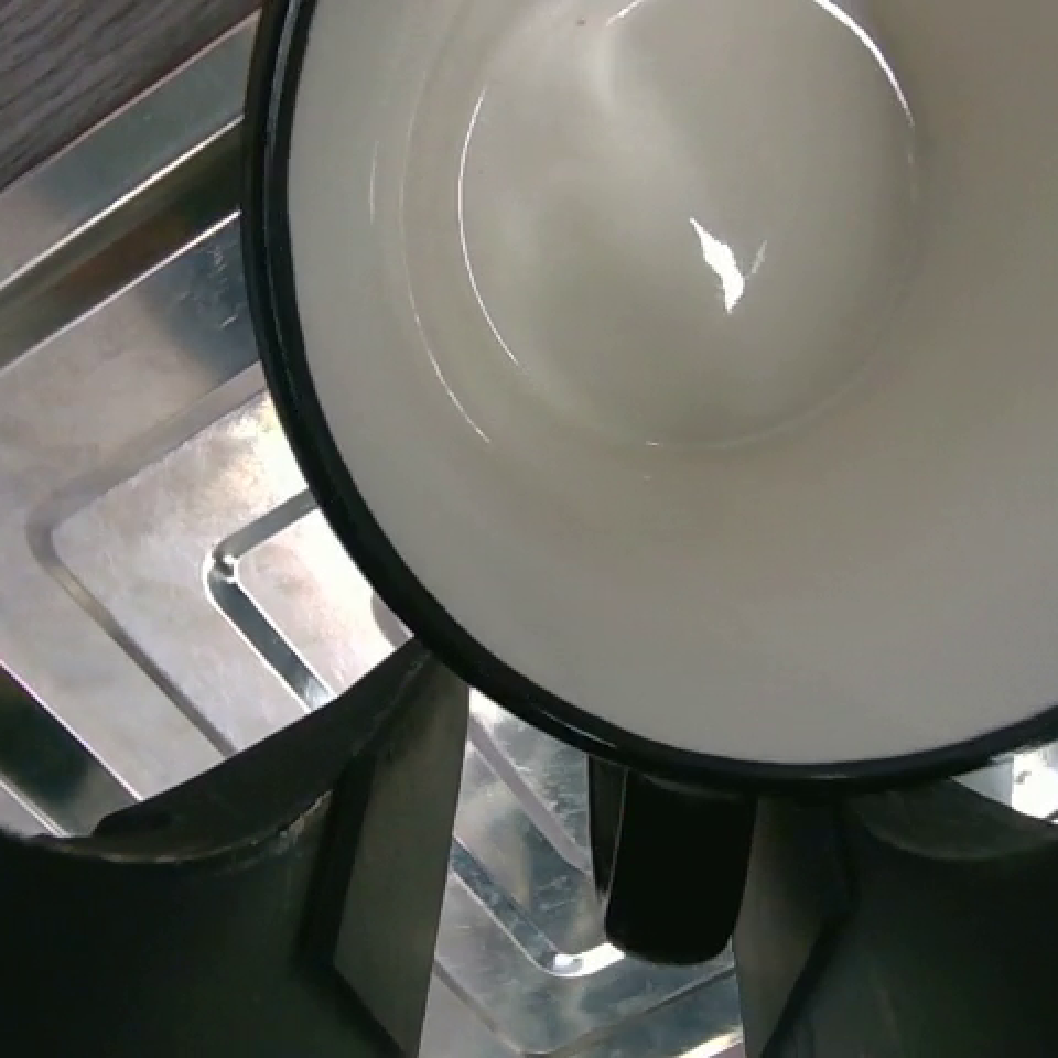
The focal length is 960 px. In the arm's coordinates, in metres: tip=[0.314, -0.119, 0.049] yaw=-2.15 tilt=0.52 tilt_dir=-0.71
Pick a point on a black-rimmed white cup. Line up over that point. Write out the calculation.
Black-rimmed white cup: at (849, 336)
Going straight down, the gripper lands at: (583, 649)
Offset right in the image: about 0.039 m
Offset up in the image: about 0.048 m
Image right, in the arm's axes = (cos(yaw), sin(yaw)) = (cos(-2.15), sin(-2.15)) = (-0.547, -0.837)
Image up, in the arm's axes = (-sin(yaw), cos(yaw)) = (0.837, -0.547)
Move = offset right * image right + offset up * image up = 0.039 * (-0.547, -0.837) + 0.048 * (0.837, -0.547) = (0.019, -0.059) m
Target = tip + move = (0.314, -0.119) + (0.019, -0.059) = (0.333, -0.178) m
Distance to move = sqrt(0.019^2 + (-0.059)^2) = 0.062 m
Already lined up (within 0.02 m)? 0.062 >= 0.02, so no
